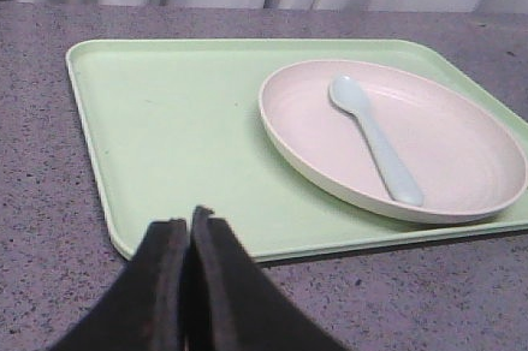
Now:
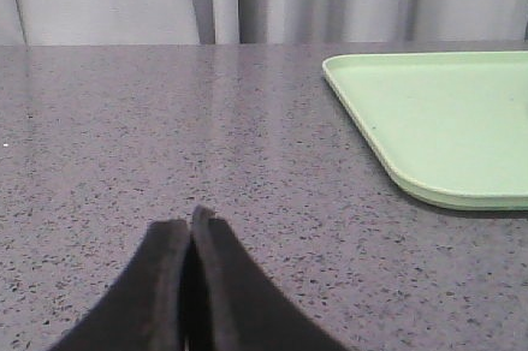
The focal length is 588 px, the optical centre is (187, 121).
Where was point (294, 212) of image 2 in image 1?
[7, 292]
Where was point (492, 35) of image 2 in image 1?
[236, 5]
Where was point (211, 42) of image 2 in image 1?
out of view
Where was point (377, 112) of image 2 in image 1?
[113, 125]
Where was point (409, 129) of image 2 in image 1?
[140, 151]
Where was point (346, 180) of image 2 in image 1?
[69, 236]
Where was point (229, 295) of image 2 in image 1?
on the gripper
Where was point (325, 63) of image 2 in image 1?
[69, 53]
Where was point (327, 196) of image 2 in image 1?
[46, 263]
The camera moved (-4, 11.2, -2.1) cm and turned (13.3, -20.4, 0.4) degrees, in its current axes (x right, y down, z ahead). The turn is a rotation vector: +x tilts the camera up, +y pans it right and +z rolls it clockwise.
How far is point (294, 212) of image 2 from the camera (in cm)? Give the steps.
In image 1: (7, 292)
Lens distortion: small
Without the rotation = (7, 292) rotated by (-13.3, 20.4, -0.4) degrees = (218, 444)
Shift in y = 444 - 212 = 232 px
Pixels from centre = 444 - 121 = 323 px
Depth = (focal length · move down - pixels from centre · move ahead) / shift = (588 · 11.2 - 323 · (-2.1)) / 232 = (6585.6 - (-678.3)) / 232 = 7263.9 / 232 = 31.3 cm
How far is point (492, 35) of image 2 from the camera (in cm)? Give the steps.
In image 1: (236, 5)
Lens distortion: small
Without the rotation = (236, 5) rotated by (-13.3, 20.4, -0.4) degrees = (460, 139)
Shift in y = 139 - 35 = 104 px
Pixels from centre = 139 - 121 = 18 px
Depth = (focal length · move down - pixels from centre · move ahead) / shift = (588 · 11.2 - 18 · (-2.1)) / 104 = (6585.6 - (-37.8)) / 104 = 6623.4 / 104 = 63.7 cm
